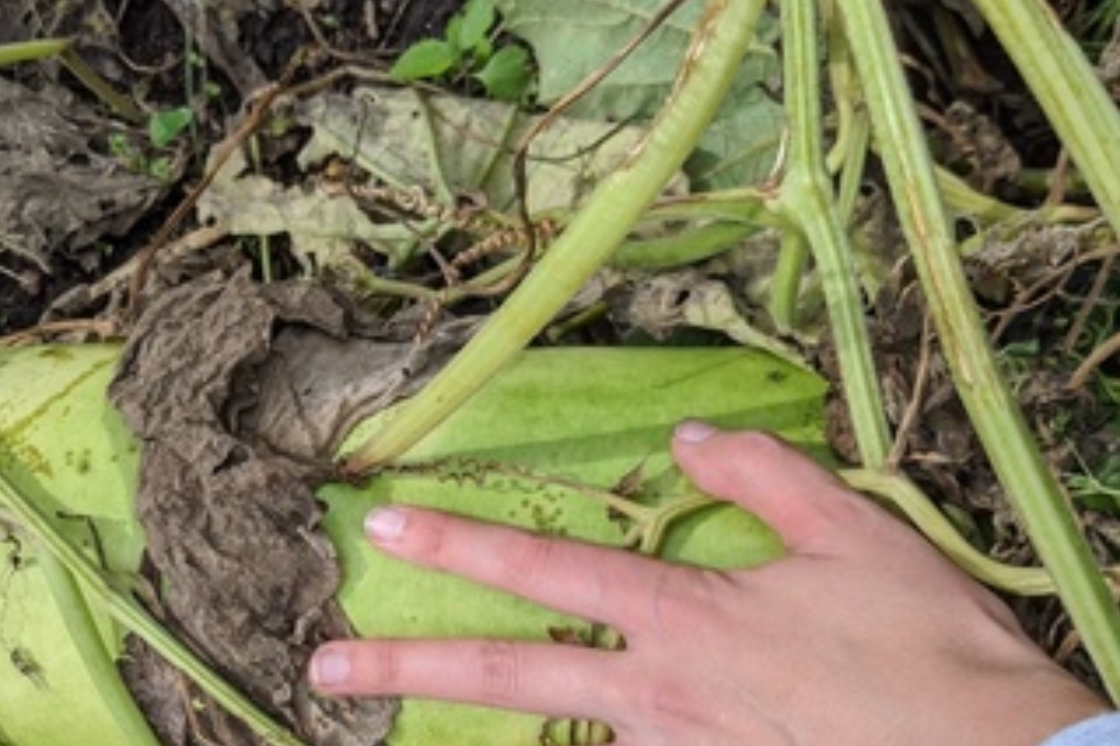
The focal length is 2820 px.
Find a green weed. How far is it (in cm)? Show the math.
Location: (470, 57)
Edges: (397, 57), (533, 64)
Size in the image = sqrt((533 - 397)**2 + (64 - 57)**2) = 136 px
Physical size ~ 3.7 cm
Distance = focal length * physical size / size in the image = 2820 * 3.7 / 136 = 76.7 cm
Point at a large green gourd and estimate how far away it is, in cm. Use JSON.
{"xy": [82, 464], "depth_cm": 65.3}
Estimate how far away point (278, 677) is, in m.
0.64
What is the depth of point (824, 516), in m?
0.60
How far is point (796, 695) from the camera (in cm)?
58.8
